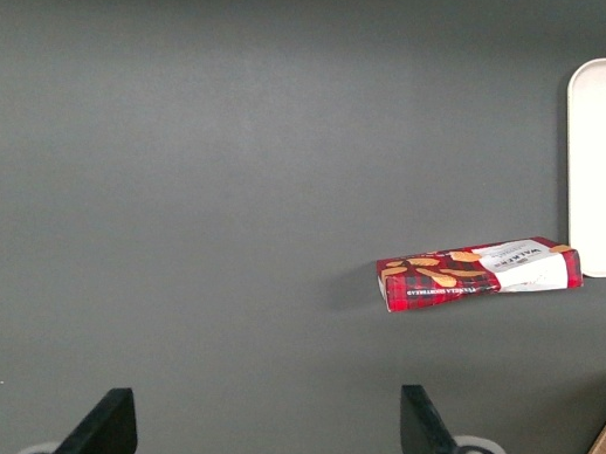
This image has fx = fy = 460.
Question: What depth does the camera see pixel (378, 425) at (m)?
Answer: Roughly 0.617 metres.

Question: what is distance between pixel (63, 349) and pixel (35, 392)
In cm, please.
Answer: Roughly 8.5 centimetres.

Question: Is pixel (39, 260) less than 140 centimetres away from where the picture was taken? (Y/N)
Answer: Y.

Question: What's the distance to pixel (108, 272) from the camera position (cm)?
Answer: Roughly 63.5 centimetres.

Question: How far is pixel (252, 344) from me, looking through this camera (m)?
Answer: Roughly 0.624 metres.

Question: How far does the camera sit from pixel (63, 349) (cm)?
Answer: Roughly 65.0 centimetres.

